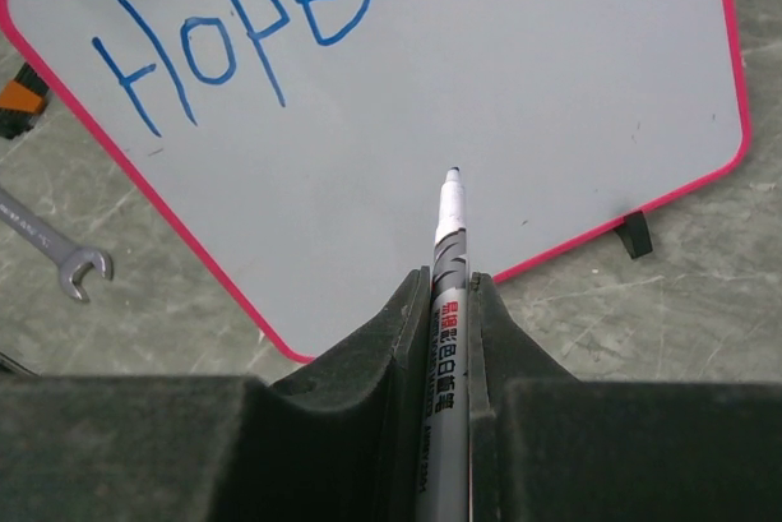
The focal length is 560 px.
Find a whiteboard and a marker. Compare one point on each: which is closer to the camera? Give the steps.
Whiteboard: at (405, 44), depth ≈ 30.1 cm
Marker: at (449, 248), depth ≈ 15.2 cm
Compare the depths: 15.2 < 30.1
Closer to the camera: marker
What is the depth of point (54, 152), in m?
0.508
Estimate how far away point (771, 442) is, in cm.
3.2
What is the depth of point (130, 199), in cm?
47.8
